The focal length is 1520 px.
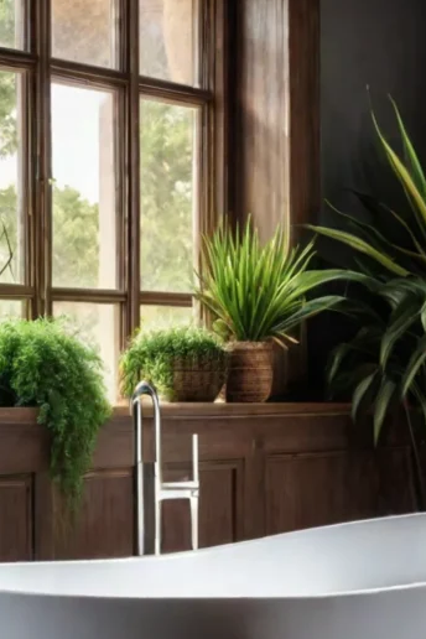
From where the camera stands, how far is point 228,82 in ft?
15.5

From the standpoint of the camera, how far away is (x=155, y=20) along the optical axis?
4.50 metres

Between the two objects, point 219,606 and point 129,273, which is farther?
point 129,273

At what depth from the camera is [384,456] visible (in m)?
4.69

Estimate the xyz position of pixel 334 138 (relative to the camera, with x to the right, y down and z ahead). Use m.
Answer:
(0.38, -0.56, 4.80)

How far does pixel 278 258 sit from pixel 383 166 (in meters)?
0.66

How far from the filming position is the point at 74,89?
4.25 meters

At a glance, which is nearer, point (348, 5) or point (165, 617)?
point (165, 617)

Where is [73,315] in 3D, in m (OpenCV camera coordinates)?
(-0.38, -0.01, 4.17)

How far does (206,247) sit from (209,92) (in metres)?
0.47

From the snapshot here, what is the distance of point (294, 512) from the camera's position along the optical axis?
172 inches

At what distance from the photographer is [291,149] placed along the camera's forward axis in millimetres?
4622

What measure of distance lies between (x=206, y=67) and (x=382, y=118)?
2.17 feet

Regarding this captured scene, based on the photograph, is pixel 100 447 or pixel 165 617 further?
pixel 100 447

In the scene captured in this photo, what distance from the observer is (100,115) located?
431 centimetres

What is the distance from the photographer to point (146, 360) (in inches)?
162

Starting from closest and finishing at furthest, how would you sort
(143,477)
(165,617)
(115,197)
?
(165,617) < (143,477) < (115,197)

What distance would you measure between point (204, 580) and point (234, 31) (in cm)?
192

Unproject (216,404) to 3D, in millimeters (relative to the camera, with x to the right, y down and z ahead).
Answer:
(8, 229, 4105)

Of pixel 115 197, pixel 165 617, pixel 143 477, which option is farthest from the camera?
pixel 115 197

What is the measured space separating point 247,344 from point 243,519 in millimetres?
488

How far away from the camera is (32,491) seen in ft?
11.7

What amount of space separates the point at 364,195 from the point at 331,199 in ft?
0.40
